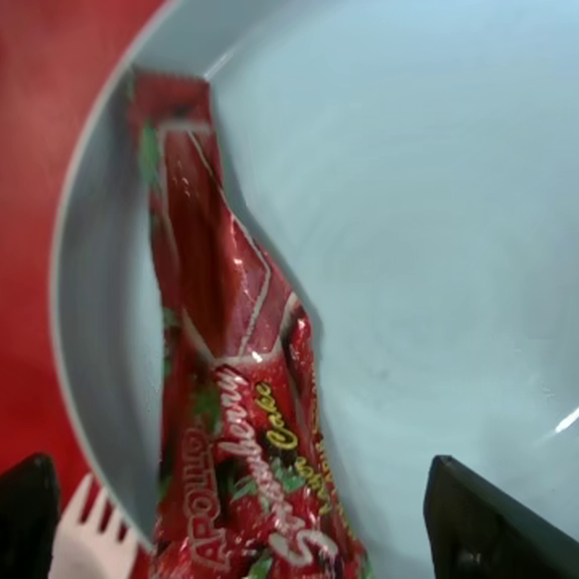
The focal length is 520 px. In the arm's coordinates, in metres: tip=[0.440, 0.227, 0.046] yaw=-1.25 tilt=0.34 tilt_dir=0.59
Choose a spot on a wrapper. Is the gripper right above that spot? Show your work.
Wrapper: pixel (251, 517)
Where the gripper would land: (252, 419)
Error right in the image ≈ 0.001 m
Error up in the image ≈ -0.023 m
Image right, in the arm's axes = (cos(yaw), sin(yaw)) = (cos(-1.25), sin(-1.25)) = (0.315, -0.949)
Image up, in the arm's axes = (-sin(yaw), cos(yaw)) = (0.949, 0.315)
Move = error right × image right + error up × image up = 0.001 × (0.315, -0.949) + (-0.023) × (0.949, 0.315) = (-0.022, -0.008) m
Target = tip + move = (0.440, 0.227) + (-0.022, -0.008) = (0.418, 0.219) m
Length of the move = √((-0.022)² + (-0.008)²) = 0.023 m
Lined up (within 0.02 m)? 0.023 ≥ 0.02, so no
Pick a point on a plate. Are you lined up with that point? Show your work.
Plate: pixel (494, 151)
Where the gripper would land: (252, 419)
Error right in the image ≈ 0.056 m
Error up in the image ≈ 0.065 m
Image right, in the arm's axes = (cos(yaw), sin(yaw)) = (cos(-1.25), sin(-1.25)) = (0.315, -0.949)
Image up, in the arm's axes = (-sin(yaw), cos(yaw)) = (0.949, 0.315)
Move = error right × image right + error up × image up = 0.056 × (0.315, -0.949) + 0.065 × (0.949, 0.315) = (0.079, -0.033) m
Target = tip + move = (0.440, 0.227) + (0.079, -0.033) = (0.519, 0.194) m
Length of the move = √(0.079² + (-0.033)²) = 0.086 m
Lined up (within 0.02 m)? 0.086 ≥ 0.02, so no
